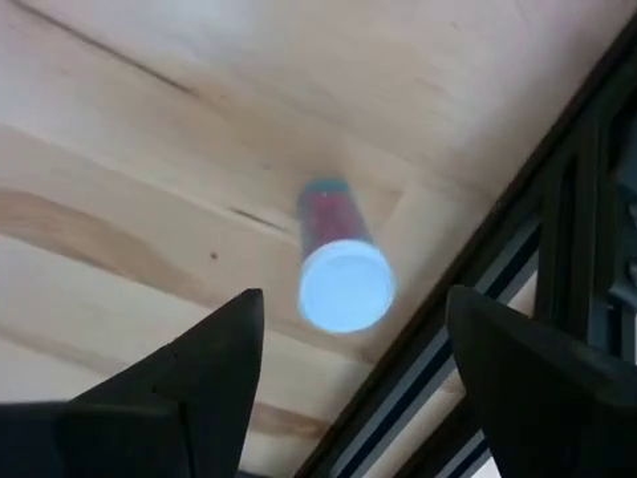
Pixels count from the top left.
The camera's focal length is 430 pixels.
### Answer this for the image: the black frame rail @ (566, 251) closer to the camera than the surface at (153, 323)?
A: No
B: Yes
B

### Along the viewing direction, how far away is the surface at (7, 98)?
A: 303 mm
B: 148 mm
B

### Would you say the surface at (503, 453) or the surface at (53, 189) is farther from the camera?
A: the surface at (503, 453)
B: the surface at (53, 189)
B

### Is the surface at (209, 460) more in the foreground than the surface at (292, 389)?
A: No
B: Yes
B

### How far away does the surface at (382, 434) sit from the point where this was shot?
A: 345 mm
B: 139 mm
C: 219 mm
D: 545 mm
C

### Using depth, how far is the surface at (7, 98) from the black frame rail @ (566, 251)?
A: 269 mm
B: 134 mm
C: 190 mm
C

